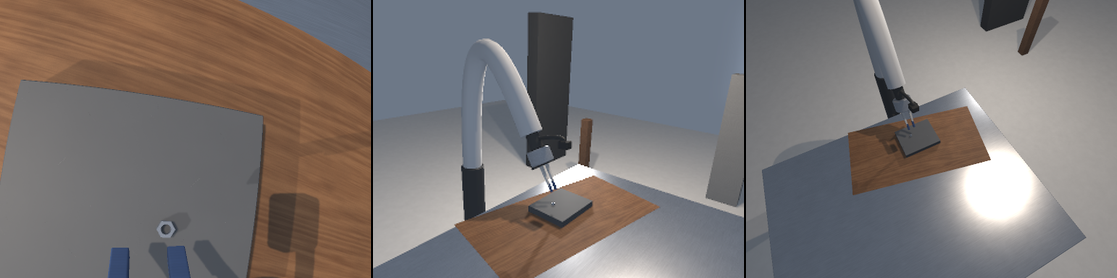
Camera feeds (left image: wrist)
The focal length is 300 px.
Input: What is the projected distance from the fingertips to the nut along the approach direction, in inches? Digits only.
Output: 1.3
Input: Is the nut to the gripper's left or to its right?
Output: right
